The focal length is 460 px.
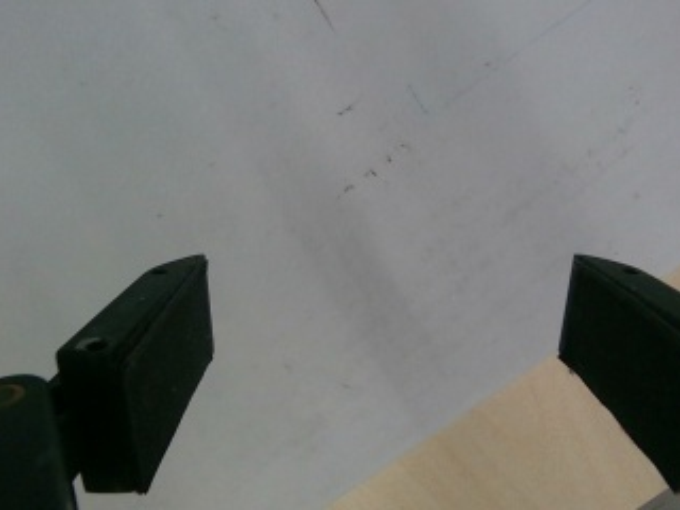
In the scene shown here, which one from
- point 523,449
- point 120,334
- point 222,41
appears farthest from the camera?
point 523,449

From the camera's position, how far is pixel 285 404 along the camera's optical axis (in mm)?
206

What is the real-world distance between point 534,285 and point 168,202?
162 millimetres

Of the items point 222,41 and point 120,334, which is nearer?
point 120,334

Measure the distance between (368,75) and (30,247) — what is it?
0.156m

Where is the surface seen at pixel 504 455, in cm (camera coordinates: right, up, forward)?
(8.6, -10.5, 24.0)

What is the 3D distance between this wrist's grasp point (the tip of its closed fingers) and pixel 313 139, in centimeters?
9.7

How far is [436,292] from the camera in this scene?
20.3 centimetres

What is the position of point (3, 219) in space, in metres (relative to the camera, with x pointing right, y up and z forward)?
(-0.137, 0.014, 0.188)

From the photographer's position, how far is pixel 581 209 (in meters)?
0.202

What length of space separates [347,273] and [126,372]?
13.9 centimetres

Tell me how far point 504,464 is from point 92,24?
0.912 ft

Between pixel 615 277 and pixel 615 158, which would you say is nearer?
pixel 615 277

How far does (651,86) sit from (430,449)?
19.8cm

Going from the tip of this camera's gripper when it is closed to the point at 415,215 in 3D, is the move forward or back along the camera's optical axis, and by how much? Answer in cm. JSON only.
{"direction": "forward", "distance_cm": 8.5}

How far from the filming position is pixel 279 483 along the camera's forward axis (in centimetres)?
21.2

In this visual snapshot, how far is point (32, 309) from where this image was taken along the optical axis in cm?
19.4

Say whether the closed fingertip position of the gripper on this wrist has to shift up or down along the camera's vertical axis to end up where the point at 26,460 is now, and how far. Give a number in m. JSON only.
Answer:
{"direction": "down", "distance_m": 0.017}

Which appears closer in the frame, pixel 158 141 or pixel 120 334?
pixel 120 334

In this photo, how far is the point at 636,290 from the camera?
0.078 meters

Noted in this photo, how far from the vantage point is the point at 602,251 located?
206mm

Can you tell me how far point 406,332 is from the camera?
8.07 inches

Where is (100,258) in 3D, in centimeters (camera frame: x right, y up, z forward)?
(-10.0, -0.1, 19.2)

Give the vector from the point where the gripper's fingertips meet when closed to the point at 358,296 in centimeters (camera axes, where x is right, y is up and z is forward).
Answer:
(-0.2, -1.2, 8.9)

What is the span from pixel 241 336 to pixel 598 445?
0.643 feet

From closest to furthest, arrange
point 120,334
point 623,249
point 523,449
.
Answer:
1. point 120,334
2. point 623,249
3. point 523,449

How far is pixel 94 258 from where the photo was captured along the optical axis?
19.2cm
